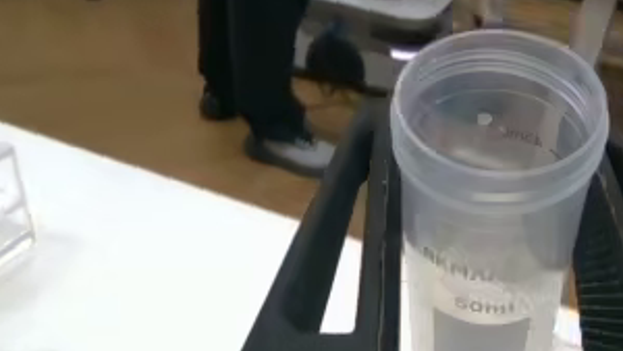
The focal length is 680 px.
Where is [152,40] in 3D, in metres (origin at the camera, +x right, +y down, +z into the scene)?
(-0.529, -0.464, 2.430)

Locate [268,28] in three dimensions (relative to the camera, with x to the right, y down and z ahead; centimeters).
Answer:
(-8.8, -33.0, 154.3)

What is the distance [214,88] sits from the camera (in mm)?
1934

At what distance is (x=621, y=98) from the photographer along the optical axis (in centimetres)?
217.3

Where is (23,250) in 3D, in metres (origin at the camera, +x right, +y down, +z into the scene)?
(-0.181, 0.048, 0.472)

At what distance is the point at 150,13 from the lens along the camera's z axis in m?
2.617

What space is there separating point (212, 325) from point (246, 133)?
5.075 feet

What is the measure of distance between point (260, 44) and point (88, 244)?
1.139m

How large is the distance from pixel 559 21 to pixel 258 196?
5.785 feet

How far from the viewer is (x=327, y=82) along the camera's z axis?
2.179 m

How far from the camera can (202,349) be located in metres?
0.404

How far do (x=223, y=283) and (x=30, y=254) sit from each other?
4.95 inches

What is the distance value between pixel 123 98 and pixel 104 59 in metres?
0.284

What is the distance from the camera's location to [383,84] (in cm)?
208.2

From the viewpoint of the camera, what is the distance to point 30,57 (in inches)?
90.41

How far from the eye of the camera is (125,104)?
2062mm

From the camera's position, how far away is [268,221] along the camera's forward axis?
495 millimetres
